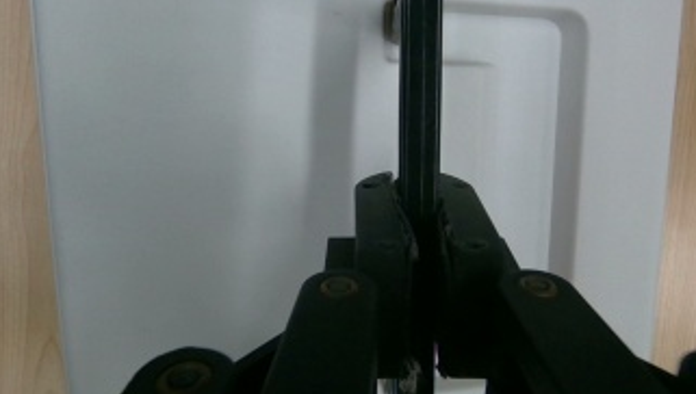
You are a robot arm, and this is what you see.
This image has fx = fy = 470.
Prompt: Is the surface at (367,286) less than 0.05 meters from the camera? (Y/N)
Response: N

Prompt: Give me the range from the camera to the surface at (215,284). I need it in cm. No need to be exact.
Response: approx. 28 centimeters

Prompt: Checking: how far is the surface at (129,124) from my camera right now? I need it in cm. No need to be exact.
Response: approx. 26 centimeters

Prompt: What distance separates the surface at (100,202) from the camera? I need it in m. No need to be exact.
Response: approx. 0.26 meters

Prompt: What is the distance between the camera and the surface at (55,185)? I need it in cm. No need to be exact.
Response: approx. 26 centimeters

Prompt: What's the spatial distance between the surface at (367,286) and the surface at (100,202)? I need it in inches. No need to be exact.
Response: approx. 9 inches

